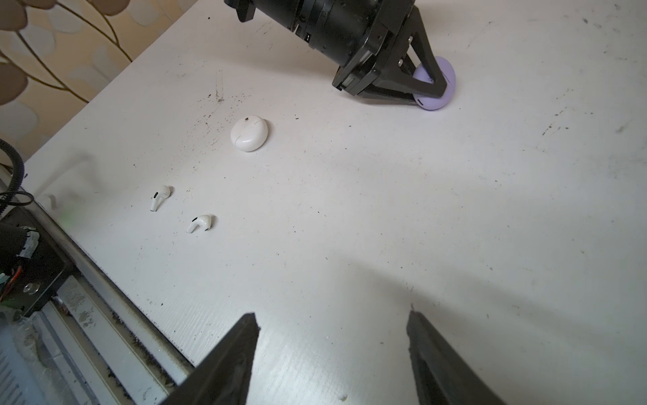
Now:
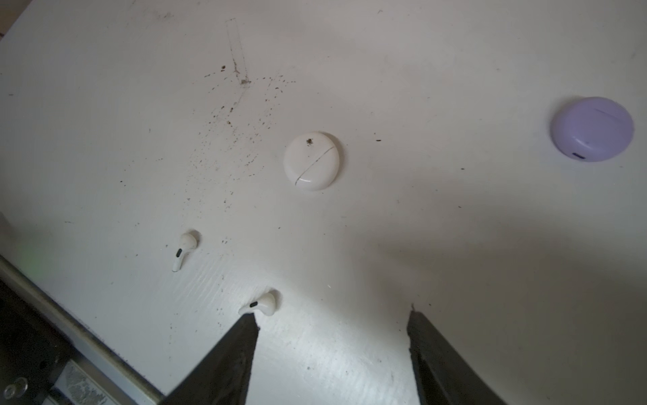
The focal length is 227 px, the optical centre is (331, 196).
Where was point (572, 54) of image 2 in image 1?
hidden
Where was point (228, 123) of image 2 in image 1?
[206, 123]
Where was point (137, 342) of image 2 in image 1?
[116, 260]
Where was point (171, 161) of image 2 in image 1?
[166, 149]
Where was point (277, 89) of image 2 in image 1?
[239, 101]
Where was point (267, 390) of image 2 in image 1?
[195, 283]
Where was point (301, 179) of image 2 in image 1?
[238, 141]
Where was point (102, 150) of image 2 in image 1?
[128, 149]
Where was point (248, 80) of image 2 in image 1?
[222, 99]
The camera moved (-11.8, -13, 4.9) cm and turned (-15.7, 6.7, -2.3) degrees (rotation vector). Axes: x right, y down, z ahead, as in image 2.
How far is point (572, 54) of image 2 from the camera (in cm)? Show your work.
Match in image 1: hidden, so can't triangulate
Estimated depth: about 21.1 cm
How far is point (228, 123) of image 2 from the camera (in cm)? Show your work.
Match in image 1: (206, 123)
Lens distortion: small
Without the rotation = (206, 123) rotated by (15.7, -6.7, 2.3) degrees = (151, 28)
Disparity in y = 28 - 123 = -95 px
Pixels from centre = 28 - 196 = -168 px
Depth = (focal length * move down - pixels from centre * move ahead) / disparity = (227 * (-13) - (-168) * 4.9) / (-95) = (-2951 - (-823.2)) / (-95) = -2127.8 / (-95) = 22.4 cm
